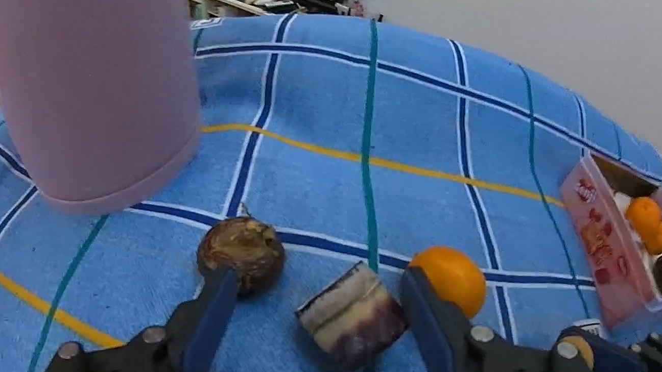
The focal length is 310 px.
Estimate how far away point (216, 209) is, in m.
0.165
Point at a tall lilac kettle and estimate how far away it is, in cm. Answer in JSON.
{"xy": [86, 54], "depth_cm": 9.9}
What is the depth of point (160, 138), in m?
0.159
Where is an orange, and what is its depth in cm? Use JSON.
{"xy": [458, 282], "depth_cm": 12.1}
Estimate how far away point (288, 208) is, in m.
0.171
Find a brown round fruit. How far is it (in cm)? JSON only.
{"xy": [245, 245], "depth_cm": 13.1}
